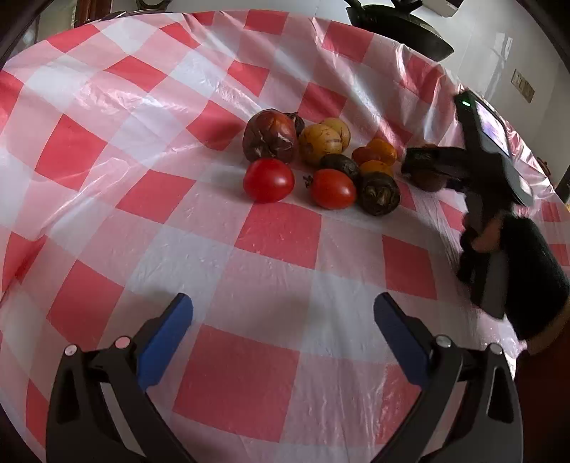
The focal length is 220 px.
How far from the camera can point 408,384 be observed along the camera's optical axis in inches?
3.88

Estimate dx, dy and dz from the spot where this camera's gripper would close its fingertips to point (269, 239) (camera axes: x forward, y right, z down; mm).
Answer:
(23, -10, -31)

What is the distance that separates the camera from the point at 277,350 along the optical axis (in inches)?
4.19

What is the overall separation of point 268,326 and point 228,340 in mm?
24

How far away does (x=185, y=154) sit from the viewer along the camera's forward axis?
19.8cm

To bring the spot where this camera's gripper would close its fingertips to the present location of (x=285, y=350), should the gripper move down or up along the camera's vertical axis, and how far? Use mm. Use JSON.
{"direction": "down", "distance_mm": 28}

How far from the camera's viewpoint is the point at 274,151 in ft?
0.580

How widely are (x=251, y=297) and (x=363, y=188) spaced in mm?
129

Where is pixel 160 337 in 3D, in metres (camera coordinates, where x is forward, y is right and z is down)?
(0.070, -0.049, 0.041)

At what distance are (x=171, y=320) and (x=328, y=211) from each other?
14.7cm

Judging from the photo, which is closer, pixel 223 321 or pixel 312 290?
pixel 223 321

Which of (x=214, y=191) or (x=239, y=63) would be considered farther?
(x=239, y=63)

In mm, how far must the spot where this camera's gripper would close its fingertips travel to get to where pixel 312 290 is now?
18

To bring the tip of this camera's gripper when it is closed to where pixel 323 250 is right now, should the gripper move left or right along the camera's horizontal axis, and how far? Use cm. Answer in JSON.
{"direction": "right", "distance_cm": 2.8}

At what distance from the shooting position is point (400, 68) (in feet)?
0.624

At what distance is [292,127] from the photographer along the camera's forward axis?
0.180 m

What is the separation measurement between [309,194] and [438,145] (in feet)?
0.776

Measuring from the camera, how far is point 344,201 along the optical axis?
0.172 m

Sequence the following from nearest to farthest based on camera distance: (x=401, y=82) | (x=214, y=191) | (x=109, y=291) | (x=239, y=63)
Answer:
(x=109, y=291) → (x=214, y=191) → (x=401, y=82) → (x=239, y=63)

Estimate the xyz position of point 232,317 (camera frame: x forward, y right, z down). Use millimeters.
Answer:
(114, -29, 46)

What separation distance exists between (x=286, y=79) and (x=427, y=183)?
23.6 centimetres

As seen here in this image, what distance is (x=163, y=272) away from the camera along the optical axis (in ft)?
0.397

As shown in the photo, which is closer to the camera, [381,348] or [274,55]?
[381,348]

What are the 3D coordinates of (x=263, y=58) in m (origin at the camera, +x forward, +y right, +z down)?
(0.225, -0.028, -0.238)

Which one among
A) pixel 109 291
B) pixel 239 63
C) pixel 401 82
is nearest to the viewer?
pixel 109 291

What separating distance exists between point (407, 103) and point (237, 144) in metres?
0.232

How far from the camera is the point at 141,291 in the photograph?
0.110 m
